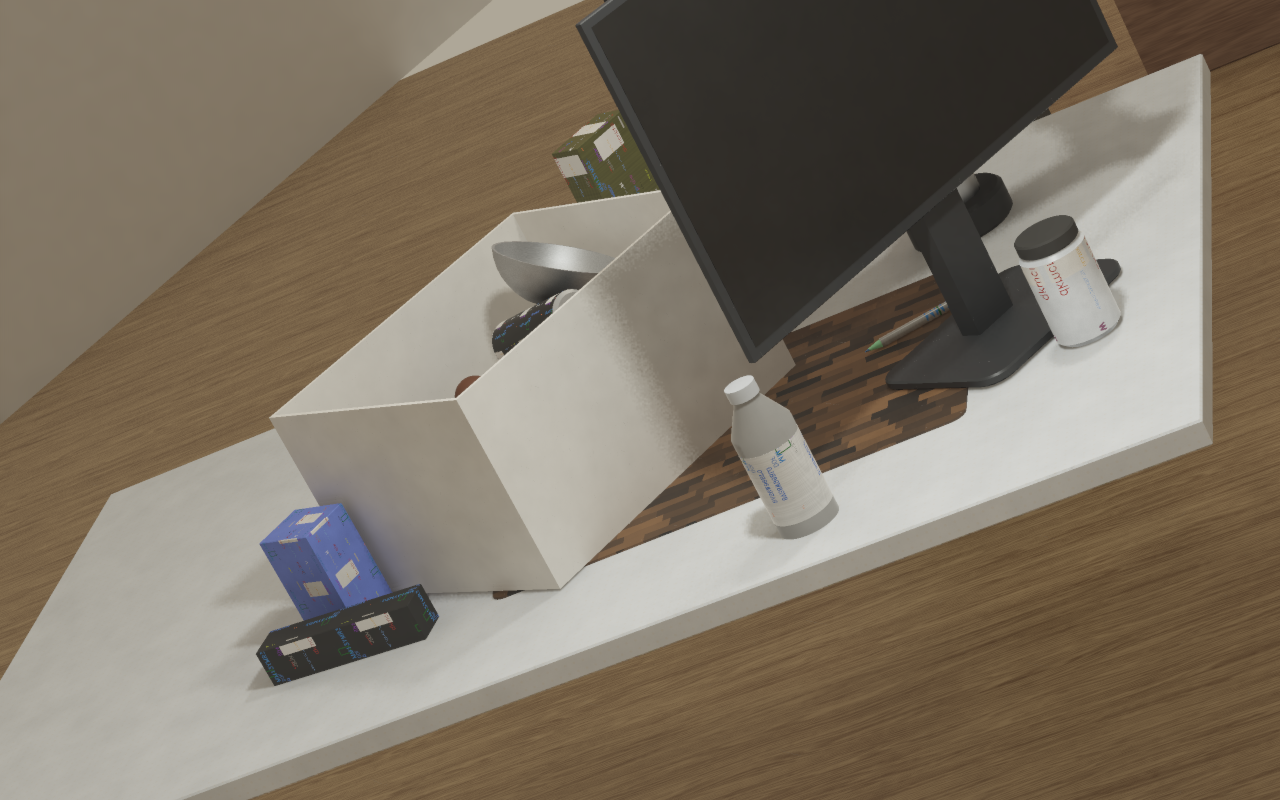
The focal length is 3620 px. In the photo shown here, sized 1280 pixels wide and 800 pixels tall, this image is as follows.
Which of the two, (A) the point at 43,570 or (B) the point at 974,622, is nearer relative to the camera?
(B) the point at 974,622

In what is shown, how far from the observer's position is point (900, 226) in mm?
3479

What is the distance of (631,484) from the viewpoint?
358.4 cm

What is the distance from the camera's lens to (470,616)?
3.565 metres

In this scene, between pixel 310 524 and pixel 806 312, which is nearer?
pixel 806 312

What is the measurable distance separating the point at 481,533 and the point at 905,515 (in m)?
0.470

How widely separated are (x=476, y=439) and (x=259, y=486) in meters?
0.814

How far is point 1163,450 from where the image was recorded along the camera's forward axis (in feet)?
10.488

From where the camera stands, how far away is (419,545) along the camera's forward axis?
3.624 m

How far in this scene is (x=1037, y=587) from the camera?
4608 millimetres

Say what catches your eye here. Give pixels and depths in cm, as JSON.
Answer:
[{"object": "monitor", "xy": [845, 149], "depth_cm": 343.6}, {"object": "pen", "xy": [910, 326], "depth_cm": 367.2}]

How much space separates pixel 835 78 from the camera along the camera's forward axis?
135.04 inches

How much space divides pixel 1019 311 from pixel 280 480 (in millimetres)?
1032

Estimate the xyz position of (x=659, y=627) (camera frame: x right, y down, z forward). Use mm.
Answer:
(18, 210, 3346)

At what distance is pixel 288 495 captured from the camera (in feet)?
13.581

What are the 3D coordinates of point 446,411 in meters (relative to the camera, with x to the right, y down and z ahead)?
(-0.185, 0.011, 3.461)

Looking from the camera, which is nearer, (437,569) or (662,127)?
(662,127)

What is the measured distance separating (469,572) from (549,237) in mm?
449
